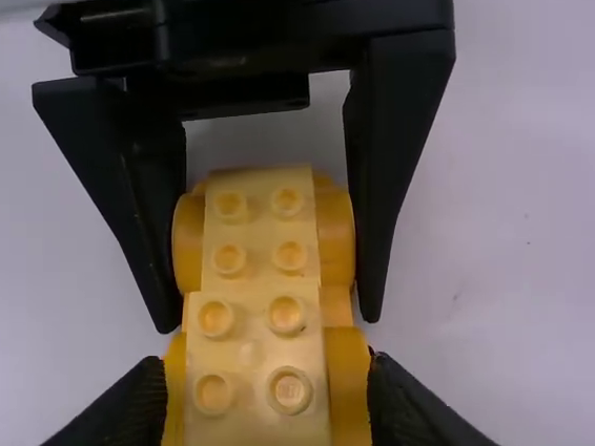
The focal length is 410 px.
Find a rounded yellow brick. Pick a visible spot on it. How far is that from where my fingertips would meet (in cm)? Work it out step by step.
Where the fingertips would meet: pixel (265, 377), depth ≈ 9.5 cm
Rounded yellow brick: pixel (290, 388), depth ≈ 9.3 cm
Forward = object depth - fingertip depth = 9.3 - 9.5 = -0.2 cm
Right of the fingertips ≈ 0.6 cm
Down from the fingertips ≈ 0.2 cm
Straight-line distance = sqrt(forward^2 + right^2 + down^2) = sqrt((-0.2)^2 + 0.6^2 + 0.2^2) = 0.7 cm
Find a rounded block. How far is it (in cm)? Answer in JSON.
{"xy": [286, 315], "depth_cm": 9.9}
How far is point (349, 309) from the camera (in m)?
0.115
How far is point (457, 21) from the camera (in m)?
0.203
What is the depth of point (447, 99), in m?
0.181
